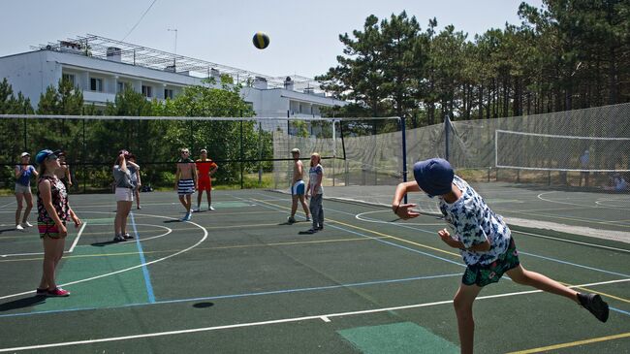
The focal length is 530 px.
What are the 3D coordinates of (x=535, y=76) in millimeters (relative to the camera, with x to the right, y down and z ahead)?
(13953, -6378, 33344)

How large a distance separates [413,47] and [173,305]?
38.1 metres

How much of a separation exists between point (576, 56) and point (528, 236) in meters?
20.1

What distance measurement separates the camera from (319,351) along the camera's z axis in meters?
4.50

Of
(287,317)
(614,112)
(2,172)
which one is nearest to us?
(287,317)

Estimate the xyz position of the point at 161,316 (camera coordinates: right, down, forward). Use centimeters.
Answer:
(-161, 146, 552)

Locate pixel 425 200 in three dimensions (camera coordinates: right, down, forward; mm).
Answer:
(3876, 813, 18406)

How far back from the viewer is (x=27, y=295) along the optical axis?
6406mm

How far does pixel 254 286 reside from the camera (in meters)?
6.80

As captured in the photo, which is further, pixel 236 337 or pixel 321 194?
pixel 321 194

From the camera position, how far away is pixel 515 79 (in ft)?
132

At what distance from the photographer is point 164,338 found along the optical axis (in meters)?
4.84

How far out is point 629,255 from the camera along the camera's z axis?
861cm

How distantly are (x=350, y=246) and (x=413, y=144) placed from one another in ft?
42.1

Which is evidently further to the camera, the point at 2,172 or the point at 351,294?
the point at 2,172

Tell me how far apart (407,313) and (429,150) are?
14.2 metres

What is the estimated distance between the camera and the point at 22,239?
36.0 feet

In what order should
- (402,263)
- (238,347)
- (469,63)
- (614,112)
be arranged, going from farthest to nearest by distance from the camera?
(469,63) > (614,112) > (402,263) > (238,347)

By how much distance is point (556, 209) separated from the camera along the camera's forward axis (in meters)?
15.9

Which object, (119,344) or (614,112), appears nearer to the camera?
(119,344)

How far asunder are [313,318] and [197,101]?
105 feet

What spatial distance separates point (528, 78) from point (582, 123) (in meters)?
21.0

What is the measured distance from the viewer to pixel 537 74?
106ft
